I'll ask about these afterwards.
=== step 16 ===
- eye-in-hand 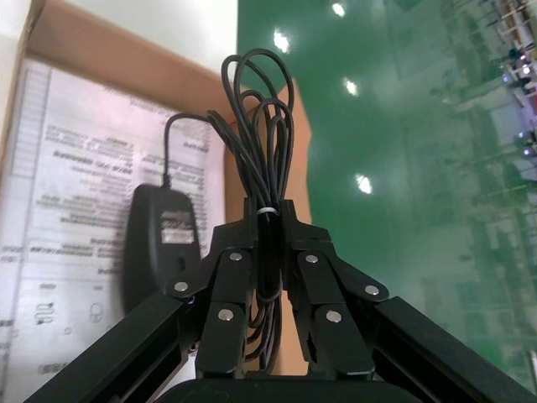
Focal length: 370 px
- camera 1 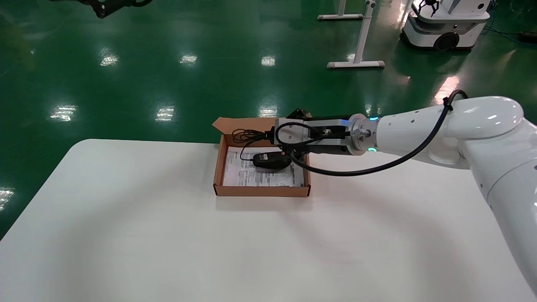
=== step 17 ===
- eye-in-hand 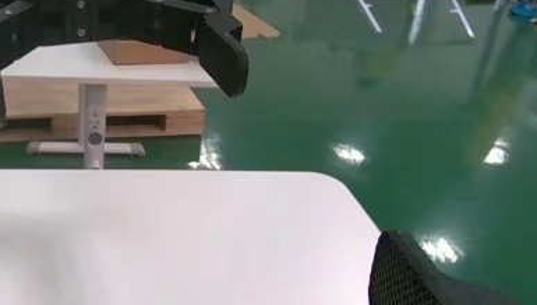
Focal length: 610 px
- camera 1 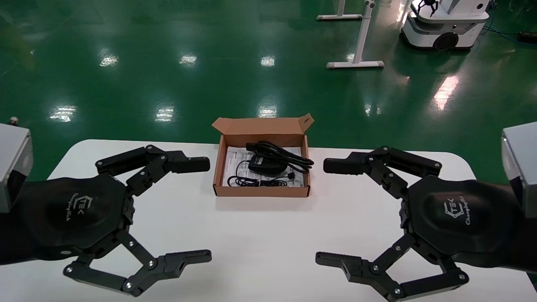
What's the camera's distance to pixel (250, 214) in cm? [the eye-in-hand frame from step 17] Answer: Roughly 83.5cm from the viewpoint.
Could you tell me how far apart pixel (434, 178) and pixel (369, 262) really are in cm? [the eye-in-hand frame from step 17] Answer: roughly 195.6cm
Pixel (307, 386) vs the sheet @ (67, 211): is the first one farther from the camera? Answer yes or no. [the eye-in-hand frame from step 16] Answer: No
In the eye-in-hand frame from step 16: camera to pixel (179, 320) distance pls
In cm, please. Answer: Close to 9.4cm.
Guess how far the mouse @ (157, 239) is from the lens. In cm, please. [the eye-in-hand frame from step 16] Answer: Looks like 23.5cm.
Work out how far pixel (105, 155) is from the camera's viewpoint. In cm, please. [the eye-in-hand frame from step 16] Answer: It's about 24.7cm away.
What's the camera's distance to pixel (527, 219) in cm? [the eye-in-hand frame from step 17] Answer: Around 247.9cm.
